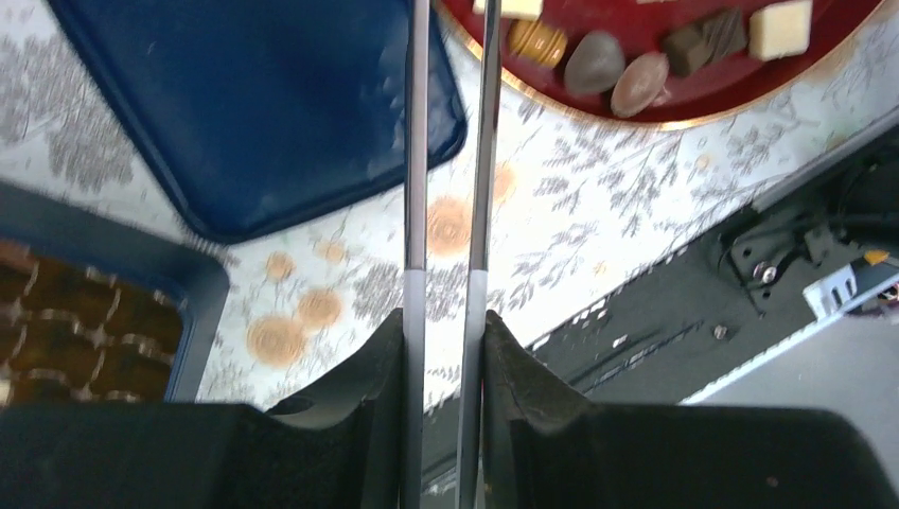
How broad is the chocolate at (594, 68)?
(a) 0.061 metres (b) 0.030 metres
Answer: (b) 0.030 metres
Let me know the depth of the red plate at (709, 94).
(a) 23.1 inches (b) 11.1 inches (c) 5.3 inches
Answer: (b) 11.1 inches
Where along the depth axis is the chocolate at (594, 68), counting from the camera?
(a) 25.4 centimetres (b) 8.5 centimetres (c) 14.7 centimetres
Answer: (a) 25.4 centimetres
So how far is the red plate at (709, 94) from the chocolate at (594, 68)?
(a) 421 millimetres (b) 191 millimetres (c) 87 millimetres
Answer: (c) 87 millimetres
